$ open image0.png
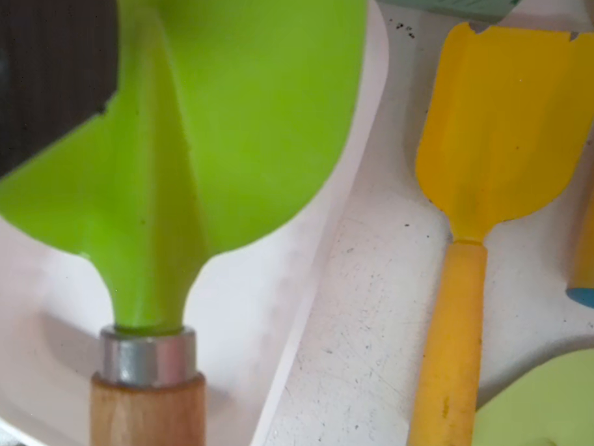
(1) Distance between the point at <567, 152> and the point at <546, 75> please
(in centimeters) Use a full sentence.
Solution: The distance separating the point at <567, 152> and the point at <546, 75> is roughly 3.7 centimetres.
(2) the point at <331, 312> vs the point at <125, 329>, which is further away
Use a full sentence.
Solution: When the point at <331, 312> and the point at <125, 329> are compared by camera distance, the farther is the point at <331, 312>.
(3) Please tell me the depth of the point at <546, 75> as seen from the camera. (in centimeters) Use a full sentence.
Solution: Along the camera's viewing axis, the point at <546, 75> is 27.0 centimetres out.
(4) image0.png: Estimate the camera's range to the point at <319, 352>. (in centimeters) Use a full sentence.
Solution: The camera is separated from the point at <319, 352> by 25.8 centimetres.
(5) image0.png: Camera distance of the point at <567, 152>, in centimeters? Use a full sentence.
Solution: The range from the camera to the point at <567, 152> is 27.4 centimetres.
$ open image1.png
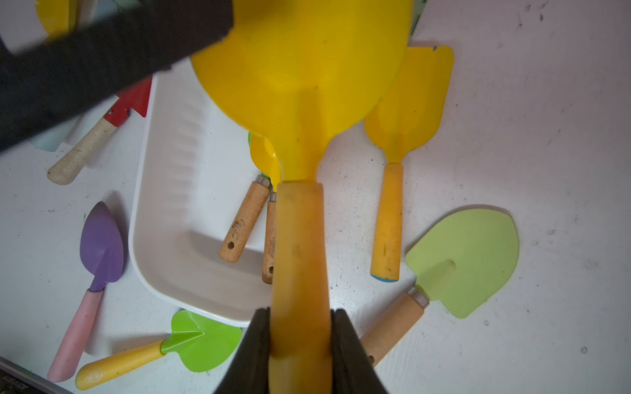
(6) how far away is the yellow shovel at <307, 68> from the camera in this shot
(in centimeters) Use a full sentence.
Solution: From where the picture was taken, the yellow shovel at <307, 68> is about 8.6 centimetres away.
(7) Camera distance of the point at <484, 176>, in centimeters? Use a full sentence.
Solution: Judging by eye, the point at <484, 176> is 21.1 centimetres from the camera.
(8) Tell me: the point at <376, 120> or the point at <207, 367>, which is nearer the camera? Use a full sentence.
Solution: Looking at the point at <376, 120> and the point at <207, 367>, the camera sits closer to the point at <376, 120>.
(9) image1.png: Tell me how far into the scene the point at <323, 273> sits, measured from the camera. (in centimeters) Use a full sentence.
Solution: The z-distance from the camera to the point at <323, 273> is 7.9 centimetres.
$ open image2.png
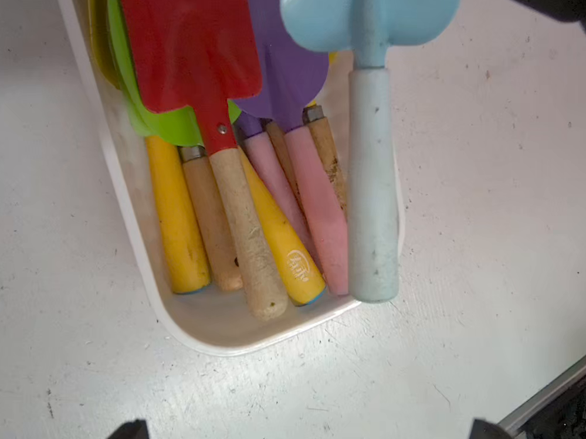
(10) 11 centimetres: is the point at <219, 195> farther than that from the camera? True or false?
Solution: True
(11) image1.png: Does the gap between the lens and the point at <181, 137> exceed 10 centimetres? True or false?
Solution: True
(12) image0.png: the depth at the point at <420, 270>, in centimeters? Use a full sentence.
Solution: Along the camera's viewing axis, the point at <420, 270> is 26.7 centimetres out.
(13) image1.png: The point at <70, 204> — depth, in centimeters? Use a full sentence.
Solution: The distance from the camera to the point at <70, 204> is 30.3 centimetres.
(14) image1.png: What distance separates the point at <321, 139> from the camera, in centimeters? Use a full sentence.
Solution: Judging by eye, the point at <321, 139> is 8.8 centimetres from the camera.
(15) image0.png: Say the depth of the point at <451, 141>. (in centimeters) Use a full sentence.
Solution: The estimated depth of the point at <451, 141> from the camera is 27.1 centimetres.
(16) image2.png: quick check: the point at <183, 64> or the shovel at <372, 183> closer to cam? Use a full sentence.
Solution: Measured from the camera, the closer of the point at <183, 64> and the shovel at <372, 183> is the shovel at <372, 183>.
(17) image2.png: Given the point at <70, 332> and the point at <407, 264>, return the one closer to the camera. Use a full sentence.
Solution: Of the point at <70, 332> and the point at <407, 264>, nearest the camera position is the point at <70, 332>.
